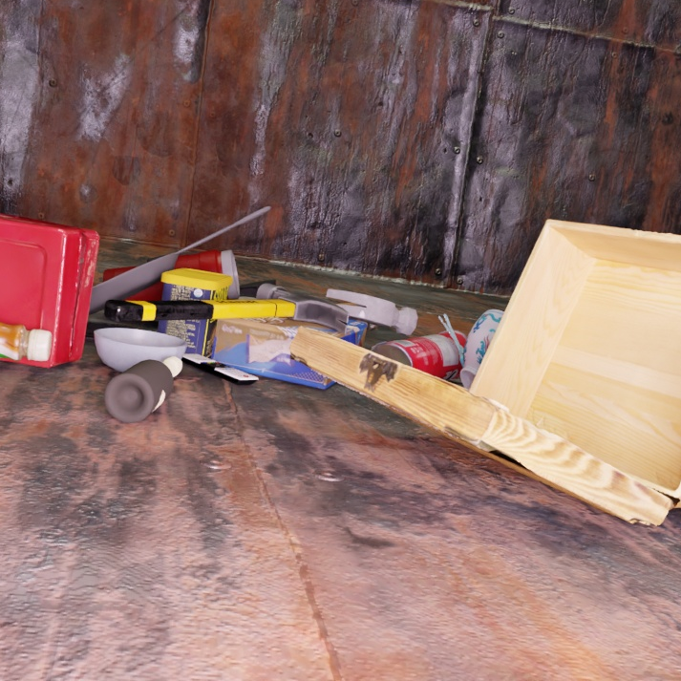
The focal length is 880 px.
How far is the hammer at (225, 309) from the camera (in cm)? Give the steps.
Edges: (106, 302), (348, 313)
Physical span across the line of sight: about 28.5 cm
Apparent span = sqrt((348 - 106)^2 + (313 - 302)^2) = 242 px
Distance = focal length * physical span / apparent span = 880 * 28.5 / 242 = 103.6 cm
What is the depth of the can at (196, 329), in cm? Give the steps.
Edges: (195, 268), (196, 353)
Physical span across the line of sight: about 11.3 cm
Apparent span = sqrt((196 - 195)^2 + (353 - 268)^2) = 85 px
Distance = focal length * physical span / apparent span = 880 * 11.3 / 85 = 117.0 cm
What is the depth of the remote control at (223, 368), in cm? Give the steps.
Edges: (183, 354), (253, 382)
Physical span across the line of sight: about 9.0 cm
Apparent span = sqrt((253 - 183)^2 + (382 - 354)^2) = 75 px
Distance = focal length * physical span / apparent span = 880 * 9.0 / 75 = 105.6 cm
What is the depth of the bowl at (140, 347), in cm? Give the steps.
Edges: (95, 345), (187, 346)
Physical span across the line of sight: about 10.6 cm
Apparent span = sqrt((187 - 95)^2 + (346 - 345)^2) = 92 px
Distance = focal length * physical span / apparent span = 880 * 10.6 / 92 = 101.4 cm
